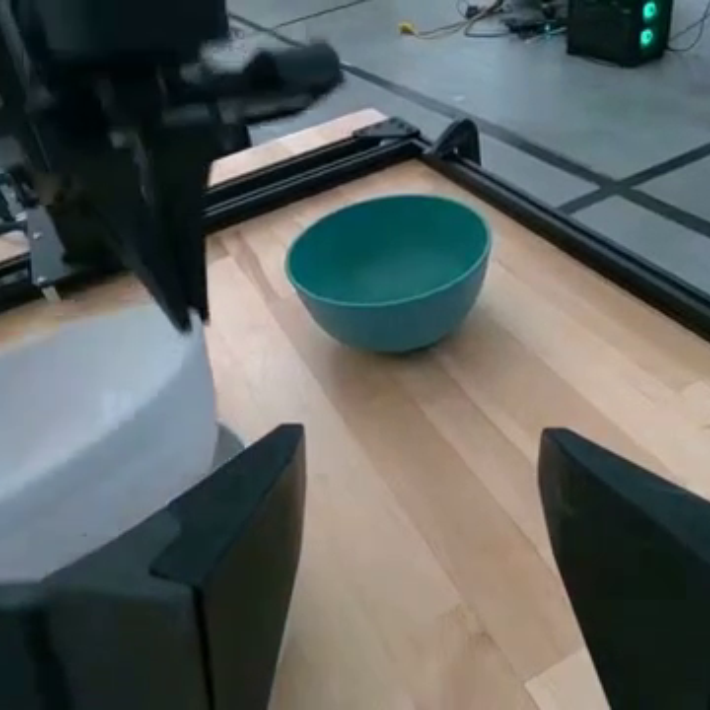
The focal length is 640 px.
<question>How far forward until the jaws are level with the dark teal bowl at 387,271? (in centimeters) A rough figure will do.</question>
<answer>The dark teal bowl at 387,271 is 43 centimeters ahead.</answer>
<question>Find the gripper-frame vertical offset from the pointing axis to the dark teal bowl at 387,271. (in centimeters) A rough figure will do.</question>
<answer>The gripper should go 7 centimeters down.</answer>
